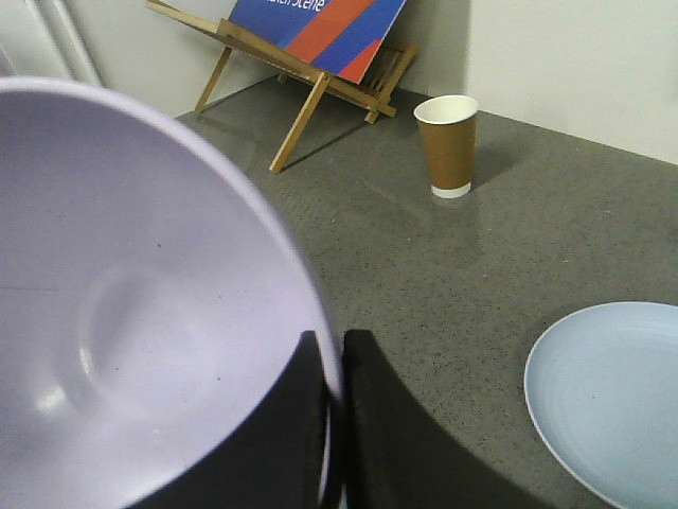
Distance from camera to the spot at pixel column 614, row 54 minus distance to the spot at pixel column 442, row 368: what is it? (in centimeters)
20.3
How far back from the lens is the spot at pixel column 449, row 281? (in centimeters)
64.0
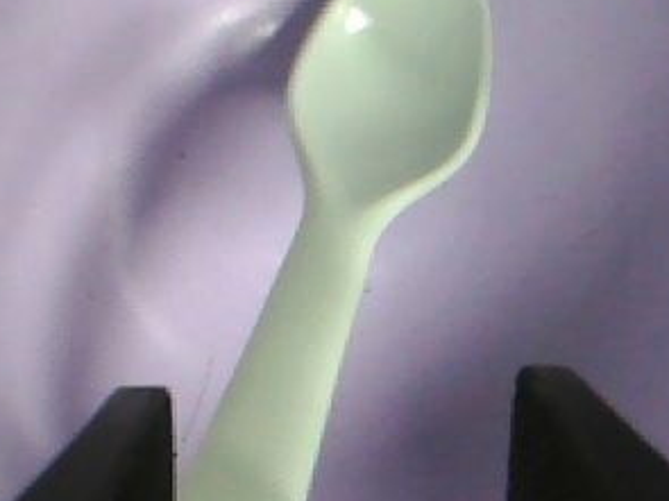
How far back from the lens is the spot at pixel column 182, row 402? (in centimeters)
19.9
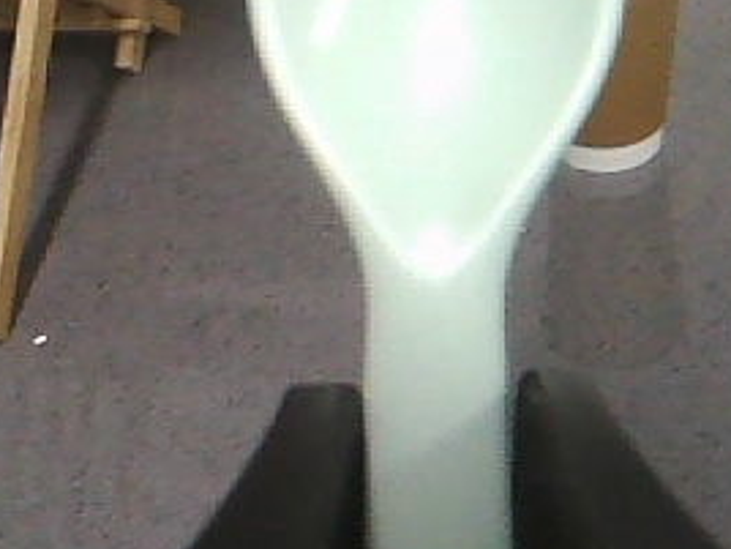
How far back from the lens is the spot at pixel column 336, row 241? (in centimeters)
67.4
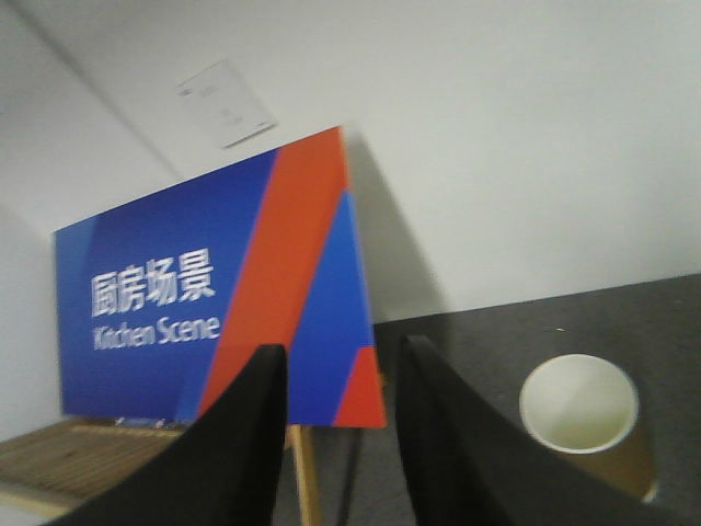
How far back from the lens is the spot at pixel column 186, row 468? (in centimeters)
7.1
